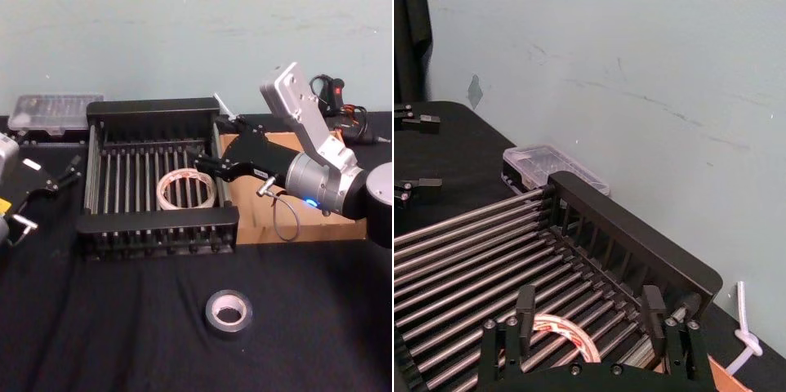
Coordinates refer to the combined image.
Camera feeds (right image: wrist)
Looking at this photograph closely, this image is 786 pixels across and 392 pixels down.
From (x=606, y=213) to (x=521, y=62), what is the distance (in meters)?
0.37

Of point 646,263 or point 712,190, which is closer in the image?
point 646,263

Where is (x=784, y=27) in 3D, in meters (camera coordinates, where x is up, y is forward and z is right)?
(0.140, 0.274, 0.162)

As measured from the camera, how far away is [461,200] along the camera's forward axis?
44.6cm

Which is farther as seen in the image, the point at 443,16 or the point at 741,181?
the point at 443,16

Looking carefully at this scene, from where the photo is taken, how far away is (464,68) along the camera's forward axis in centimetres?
73.3

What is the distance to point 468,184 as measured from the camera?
483 millimetres

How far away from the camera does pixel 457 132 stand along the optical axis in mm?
629

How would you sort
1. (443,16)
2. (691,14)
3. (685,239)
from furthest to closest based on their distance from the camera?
(443,16) > (685,239) > (691,14)

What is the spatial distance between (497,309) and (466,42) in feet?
2.05

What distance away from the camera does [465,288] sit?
310mm

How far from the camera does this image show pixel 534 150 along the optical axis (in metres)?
0.51

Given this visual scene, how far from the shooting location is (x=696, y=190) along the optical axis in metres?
0.37

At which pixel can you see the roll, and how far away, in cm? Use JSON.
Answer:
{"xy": [560, 326], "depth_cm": 28.4}

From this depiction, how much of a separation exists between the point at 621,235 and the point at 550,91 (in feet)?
1.02

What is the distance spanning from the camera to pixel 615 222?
1.053 ft

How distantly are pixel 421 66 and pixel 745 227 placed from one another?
954mm

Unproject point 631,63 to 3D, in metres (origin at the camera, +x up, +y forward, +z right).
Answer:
(0.162, 0.396, 0.050)
